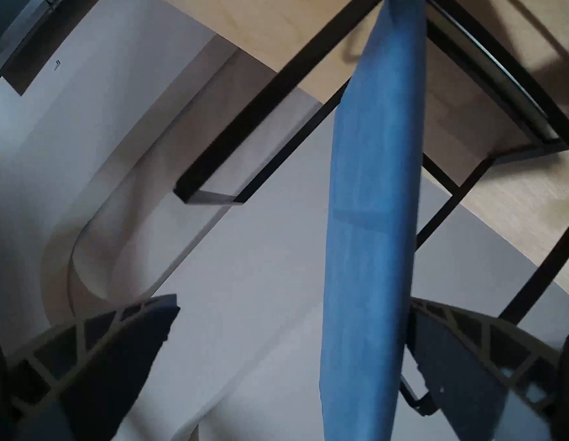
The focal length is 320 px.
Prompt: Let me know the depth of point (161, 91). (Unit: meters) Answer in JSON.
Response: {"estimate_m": 1.63}

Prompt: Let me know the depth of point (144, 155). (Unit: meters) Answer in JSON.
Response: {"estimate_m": 1.82}

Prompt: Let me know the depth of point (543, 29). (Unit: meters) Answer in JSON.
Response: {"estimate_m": 0.10}

